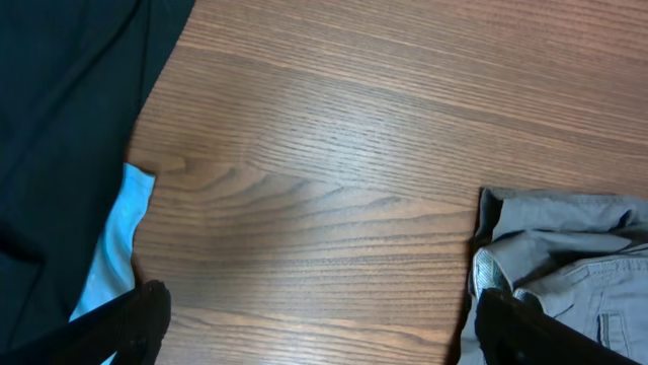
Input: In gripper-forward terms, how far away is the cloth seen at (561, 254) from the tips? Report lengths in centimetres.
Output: 17.6 centimetres
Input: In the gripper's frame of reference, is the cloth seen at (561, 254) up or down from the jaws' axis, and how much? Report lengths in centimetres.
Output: Down by 12.3 centimetres
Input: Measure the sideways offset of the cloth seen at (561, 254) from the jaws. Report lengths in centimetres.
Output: Right by 22.3 centimetres
